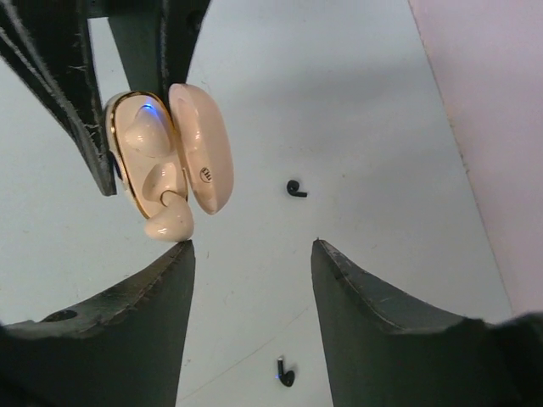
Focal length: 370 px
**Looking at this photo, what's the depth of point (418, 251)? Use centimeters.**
approx. 53.6 centimeters

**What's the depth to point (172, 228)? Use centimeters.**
approx. 13.2 centimeters

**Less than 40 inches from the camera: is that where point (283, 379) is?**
yes

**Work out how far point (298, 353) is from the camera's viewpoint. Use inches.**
approx. 16.6 inches

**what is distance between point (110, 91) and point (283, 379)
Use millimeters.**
approx. 357 millimeters

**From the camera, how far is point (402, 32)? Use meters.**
approx. 0.583 meters

